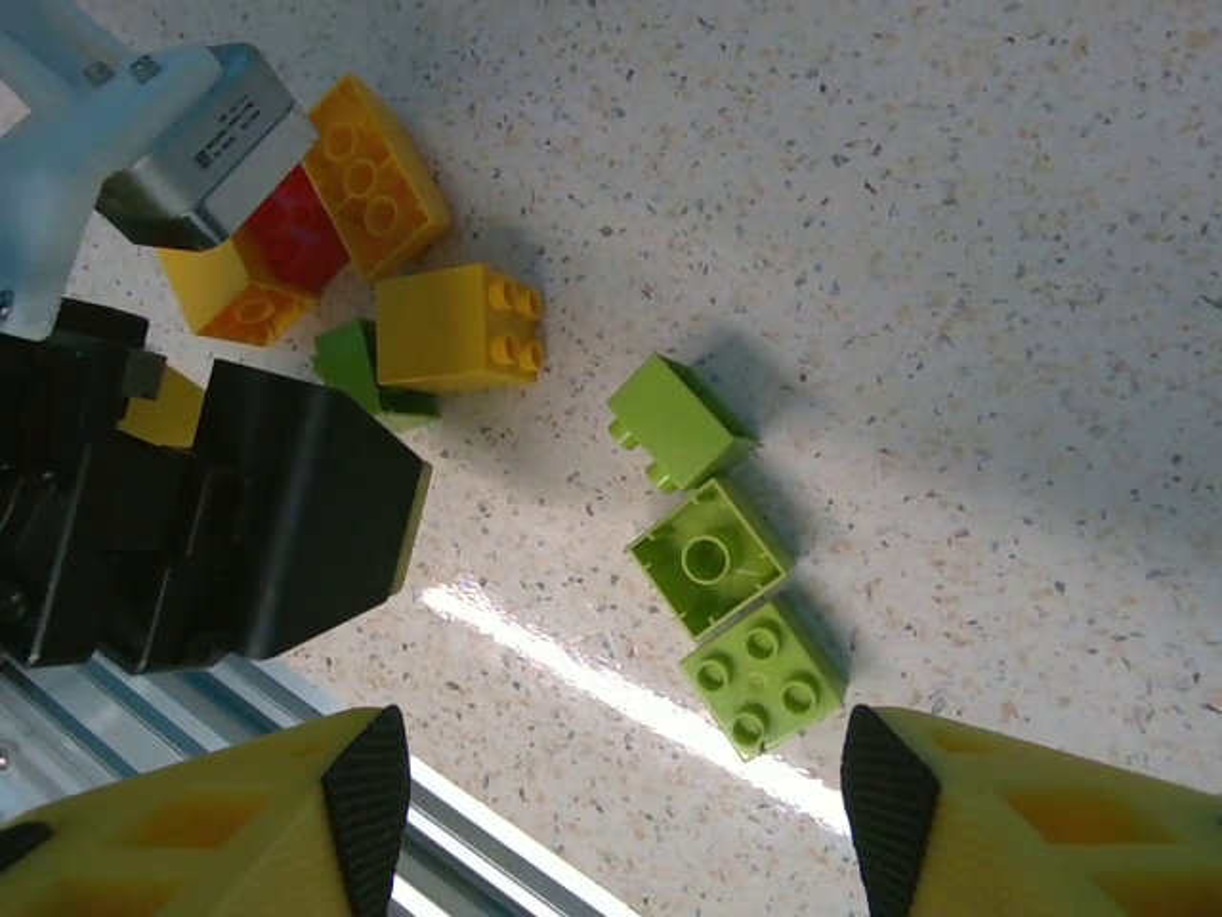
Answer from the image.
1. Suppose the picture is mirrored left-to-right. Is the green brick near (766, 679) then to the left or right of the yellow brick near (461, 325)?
left
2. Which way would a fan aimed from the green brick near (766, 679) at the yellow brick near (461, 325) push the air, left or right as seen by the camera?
left
